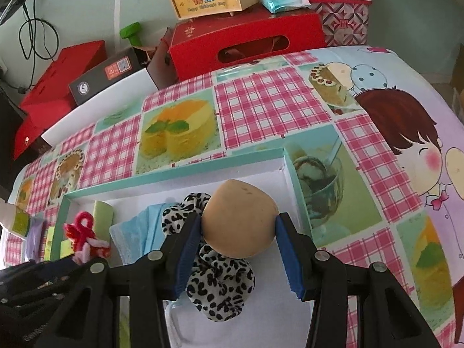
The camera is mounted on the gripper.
Question: In camera terms, the target is the blue face mask at 140,235: what left/right, up/down and forward/back move should the tan bun-shaped soft ball at 238,220 make to get there? I need it in inches.
Answer: left by 3.2 inches; down by 1.1 inches; forward by 1.5 inches

Question: Based on the image, is the tan bun-shaped soft ball more than 1 inch across?
Answer: yep

Question: right or left: where does the leopard-print scrunchie have to go to get to the blue face mask?
Answer: left

Question: is the leopard-print scrunchie farther from the camera than the blue face mask or closer? one word please
Answer: closer

Question: The tan bun-shaped soft ball is the goal: which vertical direction on screen gets the leopard-print scrunchie there?
Answer: up

